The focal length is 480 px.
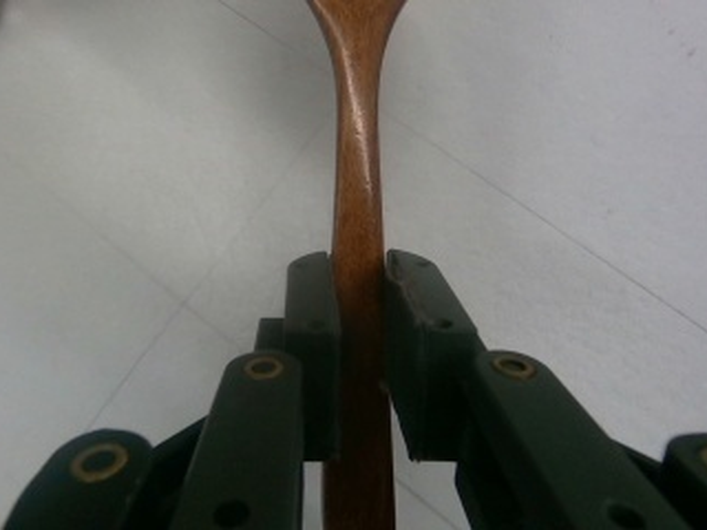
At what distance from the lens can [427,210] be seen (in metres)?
0.16

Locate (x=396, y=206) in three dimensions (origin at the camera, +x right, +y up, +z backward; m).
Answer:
(0.014, 0.019, -0.160)

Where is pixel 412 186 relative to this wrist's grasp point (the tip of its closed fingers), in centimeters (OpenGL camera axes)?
(1.9, 3.2, -4.8)

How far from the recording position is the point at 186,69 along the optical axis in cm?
16.7

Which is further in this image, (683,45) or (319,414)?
(683,45)

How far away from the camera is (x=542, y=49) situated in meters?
0.16

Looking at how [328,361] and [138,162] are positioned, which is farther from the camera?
[138,162]

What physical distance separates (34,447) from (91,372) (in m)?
0.03

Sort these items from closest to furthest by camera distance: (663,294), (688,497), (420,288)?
(688,497)
(420,288)
(663,294)

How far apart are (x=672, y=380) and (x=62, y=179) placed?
0.699 ft

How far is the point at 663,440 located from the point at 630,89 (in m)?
0.11

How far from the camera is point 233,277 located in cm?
16.0

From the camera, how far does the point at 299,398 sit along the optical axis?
0.209 ft

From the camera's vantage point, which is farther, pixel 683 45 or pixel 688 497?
pixel 683 45

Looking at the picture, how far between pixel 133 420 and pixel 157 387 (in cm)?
1.4

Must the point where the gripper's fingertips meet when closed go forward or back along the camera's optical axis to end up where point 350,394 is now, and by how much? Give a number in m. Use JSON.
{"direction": "back", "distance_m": 0.022}

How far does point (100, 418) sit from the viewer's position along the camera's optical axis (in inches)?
6.21

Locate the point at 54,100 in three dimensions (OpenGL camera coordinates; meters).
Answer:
(-0.111, 0.061, -0.168)

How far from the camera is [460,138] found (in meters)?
0.16

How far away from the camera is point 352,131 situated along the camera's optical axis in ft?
0.32

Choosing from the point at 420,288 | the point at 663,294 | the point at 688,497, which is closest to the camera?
the point at 688,497

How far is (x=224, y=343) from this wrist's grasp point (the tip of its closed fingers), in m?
0.07

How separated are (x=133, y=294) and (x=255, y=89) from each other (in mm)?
83

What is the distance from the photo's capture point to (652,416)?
153mm

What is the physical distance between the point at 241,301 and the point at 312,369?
3.58 inches

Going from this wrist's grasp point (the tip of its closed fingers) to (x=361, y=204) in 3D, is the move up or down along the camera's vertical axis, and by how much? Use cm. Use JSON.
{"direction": "up", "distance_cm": 1.9}

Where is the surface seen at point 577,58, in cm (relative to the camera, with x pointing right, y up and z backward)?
(7.3, 6.8, -16.3)
